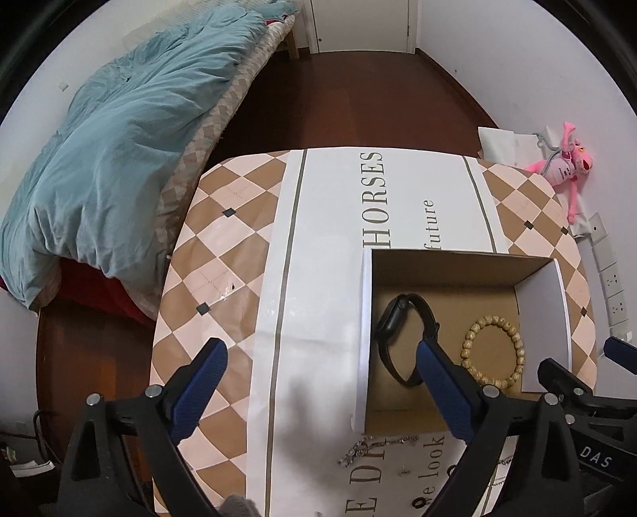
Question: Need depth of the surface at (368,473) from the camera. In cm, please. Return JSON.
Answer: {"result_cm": 15.5}

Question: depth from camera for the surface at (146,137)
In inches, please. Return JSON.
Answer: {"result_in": 9.6}

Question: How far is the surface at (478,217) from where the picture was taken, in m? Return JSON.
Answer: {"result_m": 0.237}

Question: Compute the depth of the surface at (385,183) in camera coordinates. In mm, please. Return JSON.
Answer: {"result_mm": 267}

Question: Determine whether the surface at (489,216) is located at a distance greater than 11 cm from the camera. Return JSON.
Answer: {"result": true}

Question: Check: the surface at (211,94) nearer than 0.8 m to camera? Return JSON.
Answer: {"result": true}

